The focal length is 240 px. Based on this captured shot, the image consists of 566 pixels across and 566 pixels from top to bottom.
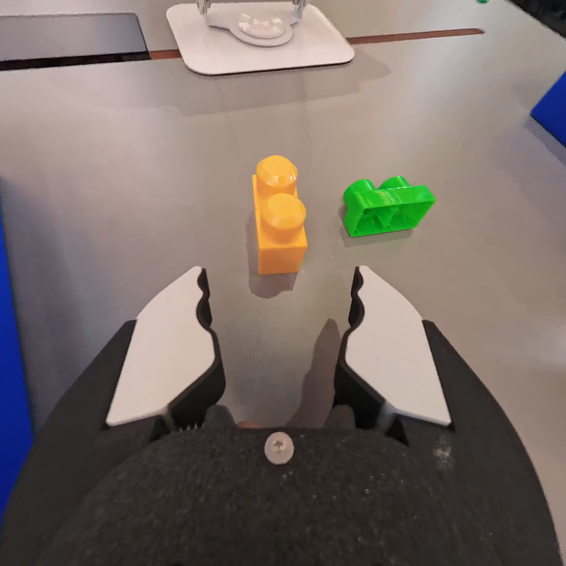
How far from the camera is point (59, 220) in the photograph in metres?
0.183

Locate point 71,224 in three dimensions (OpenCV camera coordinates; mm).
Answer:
(-163, -45, 183)

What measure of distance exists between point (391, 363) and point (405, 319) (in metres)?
0.023

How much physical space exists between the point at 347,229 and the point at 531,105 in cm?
35.8

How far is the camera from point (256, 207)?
0.160 m

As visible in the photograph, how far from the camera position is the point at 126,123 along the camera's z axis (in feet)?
0.764

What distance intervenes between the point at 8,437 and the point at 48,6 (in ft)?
1.620

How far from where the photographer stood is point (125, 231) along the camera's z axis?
0.185 metres

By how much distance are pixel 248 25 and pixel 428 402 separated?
449 mm

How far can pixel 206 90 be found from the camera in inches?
10.46

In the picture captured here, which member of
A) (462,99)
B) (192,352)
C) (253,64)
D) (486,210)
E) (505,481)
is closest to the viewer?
(505,481)

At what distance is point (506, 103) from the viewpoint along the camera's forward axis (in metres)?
0.317

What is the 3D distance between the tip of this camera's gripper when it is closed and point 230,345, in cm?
6.3

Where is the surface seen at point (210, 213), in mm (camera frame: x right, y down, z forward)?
(-61, -58, 200)

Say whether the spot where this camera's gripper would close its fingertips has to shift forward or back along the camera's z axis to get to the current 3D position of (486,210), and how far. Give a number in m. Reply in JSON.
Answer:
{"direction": "forward", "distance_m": 0.090}

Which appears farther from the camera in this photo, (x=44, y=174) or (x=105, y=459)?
(x=44, y=174)

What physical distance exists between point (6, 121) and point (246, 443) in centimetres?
34.9

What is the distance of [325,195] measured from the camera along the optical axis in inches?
8.70

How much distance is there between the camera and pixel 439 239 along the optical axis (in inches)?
8.38

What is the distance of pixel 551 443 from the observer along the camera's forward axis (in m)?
0.153

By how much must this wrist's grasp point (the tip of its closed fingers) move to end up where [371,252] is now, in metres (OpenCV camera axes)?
(0.076, -0.016, 0.057)

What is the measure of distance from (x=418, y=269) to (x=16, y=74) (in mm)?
439

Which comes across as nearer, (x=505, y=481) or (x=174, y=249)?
(x=505, y=481)

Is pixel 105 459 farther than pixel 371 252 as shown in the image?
No

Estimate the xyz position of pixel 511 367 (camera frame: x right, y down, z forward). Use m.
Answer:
(0.165, 0.061, 0.171)

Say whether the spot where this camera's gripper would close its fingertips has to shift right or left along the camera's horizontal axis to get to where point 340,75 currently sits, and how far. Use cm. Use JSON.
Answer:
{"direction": "right", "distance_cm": 7.5}

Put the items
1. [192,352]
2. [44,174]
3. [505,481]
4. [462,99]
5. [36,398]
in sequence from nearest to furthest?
[505,481] < [192,352] < [36,398] < [44,174] < [462,99]
